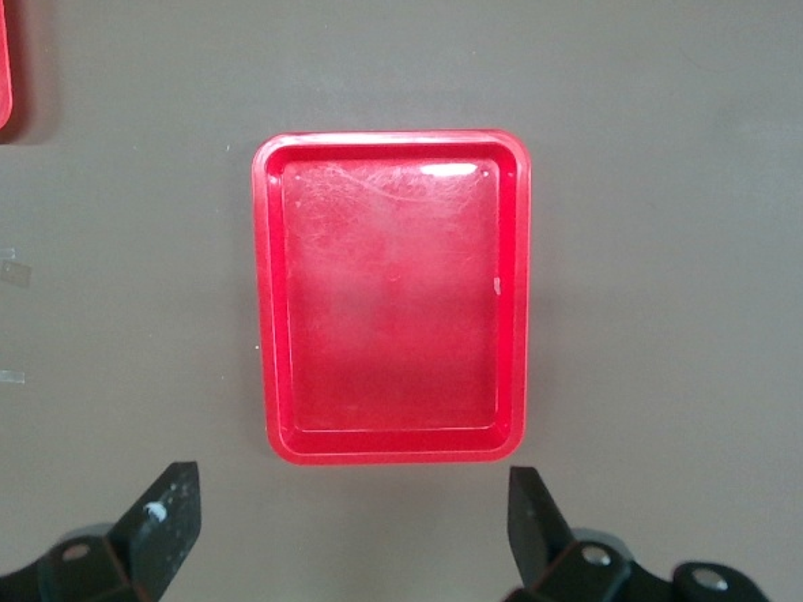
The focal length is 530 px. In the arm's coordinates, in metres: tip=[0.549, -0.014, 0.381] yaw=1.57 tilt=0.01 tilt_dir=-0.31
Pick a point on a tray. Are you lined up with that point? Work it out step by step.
Tray: pixel (392, 236)
Going straight down, the gripper lands at: (381, 295)
Error right in the image ~ 0.012 m
Error up in the image ~ 0.061 m
Image right, in the arm's axes = (cos(yaw), sin(yaw)) = (cos(1.57), sin(1.57)) = (0.001, 1.000)
Image up, in the arm's axes = (-sin(yaw), cos(yaw)) = (-1.000, 0.001)
Move = error right * image right + error up * image up = 0.012 * (0.001, 1.000) + 0.061 * (-1.000, 0.001) = (-0.061, 0.012) m
New position = tip + move = (0.549, -0.014) + (-0.061, 0.012) = (0.488, -0.002) m
Length of the move = sqrt((-0.061)**2 + 0.012**2) = 0.062 m
Lined up (within 0.02 m)? 0.062 >= 0.02, so no
